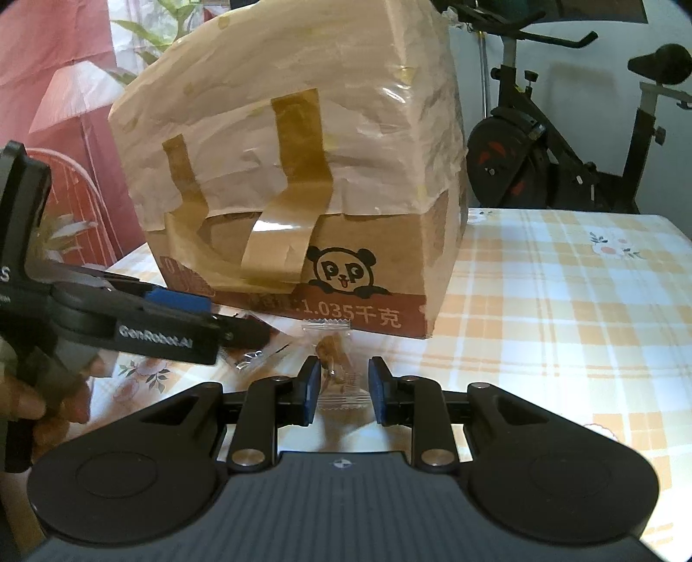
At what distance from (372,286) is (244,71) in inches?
5.73

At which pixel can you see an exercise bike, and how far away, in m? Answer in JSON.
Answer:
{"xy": [562, 151], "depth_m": 0.823}

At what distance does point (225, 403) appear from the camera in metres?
0.085

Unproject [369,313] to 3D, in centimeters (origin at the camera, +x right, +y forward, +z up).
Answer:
(1.7, 20.2, -1.8)

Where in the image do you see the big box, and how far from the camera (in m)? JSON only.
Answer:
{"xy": [294, 173], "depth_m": 0.167}

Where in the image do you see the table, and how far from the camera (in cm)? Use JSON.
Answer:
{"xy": [562, 303], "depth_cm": 19.2}

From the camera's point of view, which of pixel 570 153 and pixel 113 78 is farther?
pixel 570 153

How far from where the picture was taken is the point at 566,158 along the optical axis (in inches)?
30.89

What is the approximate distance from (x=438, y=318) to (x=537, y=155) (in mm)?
1079

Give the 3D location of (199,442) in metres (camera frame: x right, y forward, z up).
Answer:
(-0.033, 0.063, -0.036)

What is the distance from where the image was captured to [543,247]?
264 mm

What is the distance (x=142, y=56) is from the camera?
464 millimetres

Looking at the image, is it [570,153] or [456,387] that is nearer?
[456,387]

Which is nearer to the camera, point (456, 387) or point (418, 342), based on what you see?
point (456, 387)

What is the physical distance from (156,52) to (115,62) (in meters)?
0.108

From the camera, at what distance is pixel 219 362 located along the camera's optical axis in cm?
21.7

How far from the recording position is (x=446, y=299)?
0.228 metres

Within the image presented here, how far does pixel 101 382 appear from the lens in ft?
0.707

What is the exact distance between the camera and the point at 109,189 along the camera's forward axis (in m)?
0.492

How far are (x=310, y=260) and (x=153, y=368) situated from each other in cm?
15.8

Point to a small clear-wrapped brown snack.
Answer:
(335,371)
